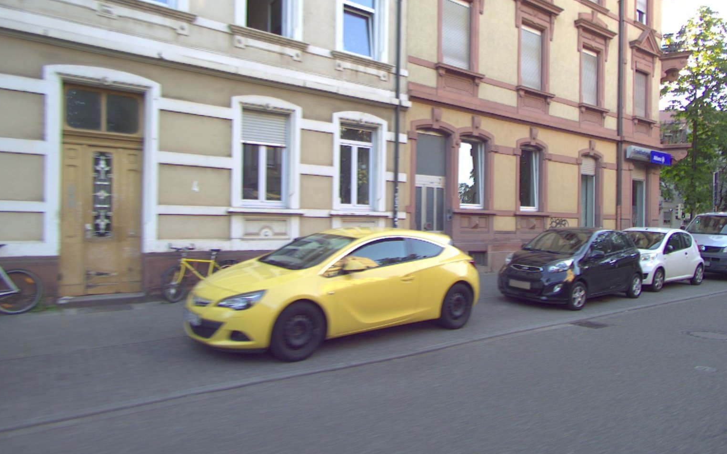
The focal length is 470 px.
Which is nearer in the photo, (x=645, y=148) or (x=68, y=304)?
(x=68, y=304)

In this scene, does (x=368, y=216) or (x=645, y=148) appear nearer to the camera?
(x=368, y=216)

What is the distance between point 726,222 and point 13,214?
19.7 metres

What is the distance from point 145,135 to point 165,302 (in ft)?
9.74

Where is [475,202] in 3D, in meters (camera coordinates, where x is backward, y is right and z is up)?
(-13.94, 3.39, 0.71)

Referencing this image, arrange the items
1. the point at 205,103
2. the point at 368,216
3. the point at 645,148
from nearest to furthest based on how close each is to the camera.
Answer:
the point at 205,103 → the point at 368,216 → the point at 645,148

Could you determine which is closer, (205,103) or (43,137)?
(43,137)

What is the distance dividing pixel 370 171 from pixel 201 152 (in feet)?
13.7

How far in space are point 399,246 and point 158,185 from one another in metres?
5.05

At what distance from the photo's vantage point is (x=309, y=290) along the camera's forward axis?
5485 mm

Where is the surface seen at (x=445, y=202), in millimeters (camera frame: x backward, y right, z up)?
(-13128, 2338, 670)

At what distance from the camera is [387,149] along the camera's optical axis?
11.8 m

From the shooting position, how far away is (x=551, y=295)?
8475 millimetres

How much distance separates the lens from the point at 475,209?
13.6m

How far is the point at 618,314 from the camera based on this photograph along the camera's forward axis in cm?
777

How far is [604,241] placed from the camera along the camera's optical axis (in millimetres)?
9535

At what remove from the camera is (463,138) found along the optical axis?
1508cm

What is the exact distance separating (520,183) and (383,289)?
12956 millimetres

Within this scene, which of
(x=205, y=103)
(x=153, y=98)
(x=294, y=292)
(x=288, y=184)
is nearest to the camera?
(x=294, y=292)

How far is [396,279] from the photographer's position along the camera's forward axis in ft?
20.6

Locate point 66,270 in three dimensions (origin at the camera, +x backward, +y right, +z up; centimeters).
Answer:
(-831, -515, -73)

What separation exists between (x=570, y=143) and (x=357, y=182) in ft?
29.0

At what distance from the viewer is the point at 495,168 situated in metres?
14.1
